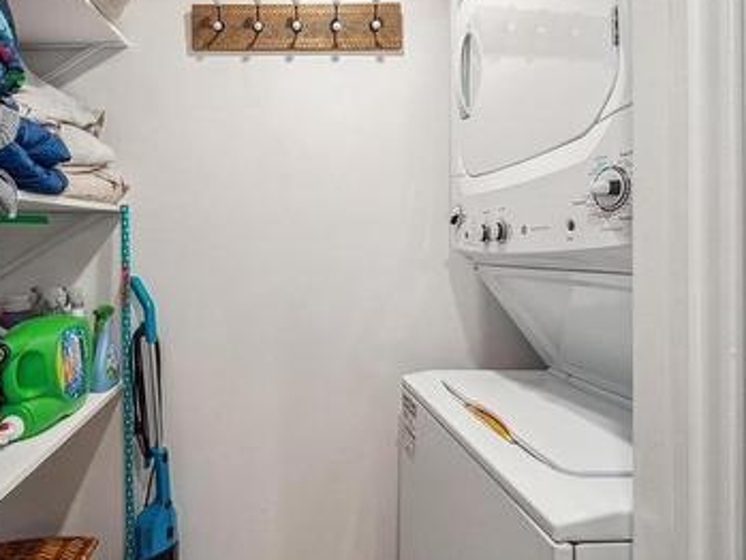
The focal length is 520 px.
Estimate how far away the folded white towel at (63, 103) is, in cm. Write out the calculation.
Opposite edges: (19, 88), (101, 130)
Real size ≈ 25.3 cm
Apparent size = √((101 - 19)² + (130 - 88)²) = 92 px
Distance = focal length × real size / apparent size = 520 × 25.3 / 92 = 143.0 cm
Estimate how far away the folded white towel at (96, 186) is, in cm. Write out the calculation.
Opposite edges: (65, 188), (128, 189)
Real size ≈ 18.6 cm
Apparent size = √((128 - 65)² + (189 - 188)²) = 63 px
Distance = focal length × real size / apparent size = 520 × 18.6 / 63 = 153.5 cm
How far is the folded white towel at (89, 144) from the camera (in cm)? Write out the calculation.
Opposite edges: (57, 133), (114, 152)
Real size ≈ 17.2 cm
Apparent size = √((114 - 57)² + (152 - 133)²) = 60 px
Distance = focal length × real size / apparent size = 520 × 17.2 / 60 = 149.1 cm
